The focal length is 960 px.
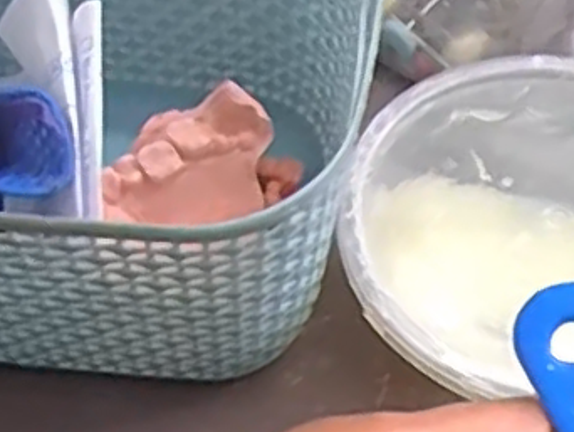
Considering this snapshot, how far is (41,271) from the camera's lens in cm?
20.1

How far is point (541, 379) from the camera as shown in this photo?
0.19 m

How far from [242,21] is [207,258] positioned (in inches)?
4.54

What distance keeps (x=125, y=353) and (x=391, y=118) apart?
0.303 ft

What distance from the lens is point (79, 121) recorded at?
0.24m

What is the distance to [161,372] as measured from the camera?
24.1cm

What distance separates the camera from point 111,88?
1.016 feet

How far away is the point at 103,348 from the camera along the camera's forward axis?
0.23m

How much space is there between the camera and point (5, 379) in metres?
0.25

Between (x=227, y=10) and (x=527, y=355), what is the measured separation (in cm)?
14.2

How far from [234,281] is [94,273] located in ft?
0.10

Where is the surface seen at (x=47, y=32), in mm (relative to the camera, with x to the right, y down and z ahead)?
(-61, -47, 246)

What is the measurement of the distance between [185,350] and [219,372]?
0.01 m

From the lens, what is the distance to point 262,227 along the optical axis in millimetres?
189

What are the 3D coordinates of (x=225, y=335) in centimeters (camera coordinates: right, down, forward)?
(-1.4, 2.8, 22.3)

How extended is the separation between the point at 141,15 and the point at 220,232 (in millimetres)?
128

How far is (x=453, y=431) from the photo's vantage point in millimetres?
187

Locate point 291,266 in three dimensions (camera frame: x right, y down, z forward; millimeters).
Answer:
(1, 11, 210)
